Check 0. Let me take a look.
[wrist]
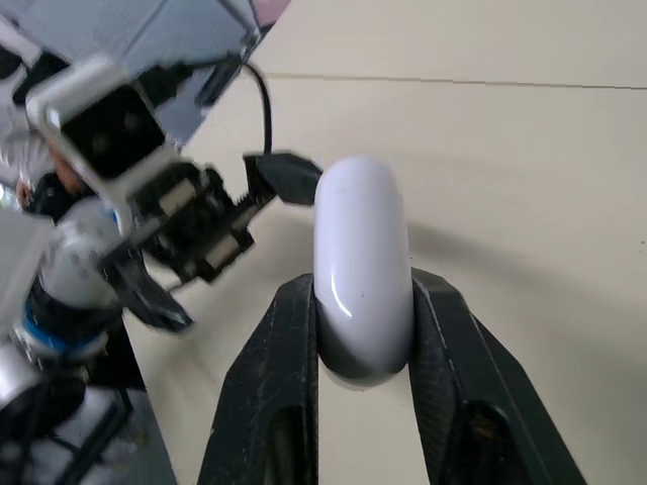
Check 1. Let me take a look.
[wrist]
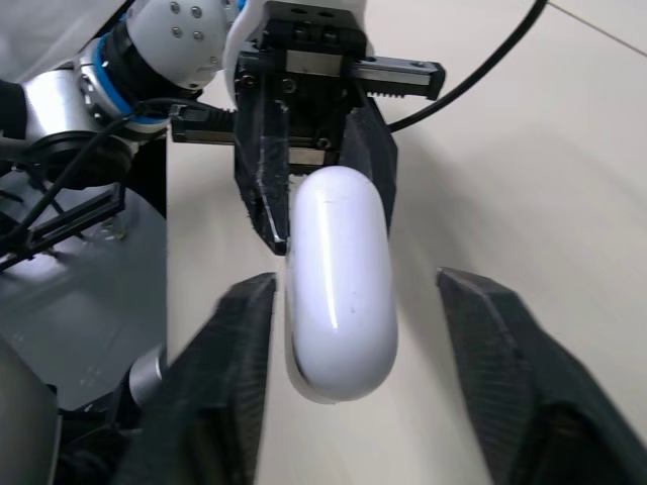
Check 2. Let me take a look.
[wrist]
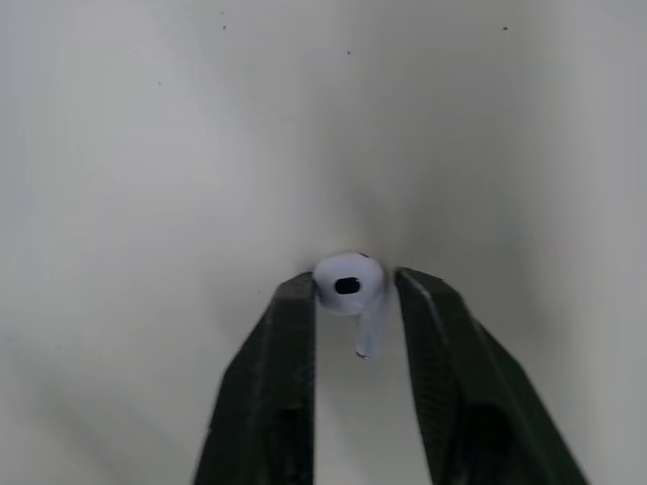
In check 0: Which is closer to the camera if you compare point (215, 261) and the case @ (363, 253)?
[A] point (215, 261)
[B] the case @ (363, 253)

B

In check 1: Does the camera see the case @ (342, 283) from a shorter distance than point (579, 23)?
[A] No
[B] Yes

B

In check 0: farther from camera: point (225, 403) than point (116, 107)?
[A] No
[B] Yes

A

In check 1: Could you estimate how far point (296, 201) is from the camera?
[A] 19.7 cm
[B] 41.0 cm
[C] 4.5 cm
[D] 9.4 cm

D

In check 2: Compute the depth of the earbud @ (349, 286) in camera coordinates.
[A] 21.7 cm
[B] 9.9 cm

B

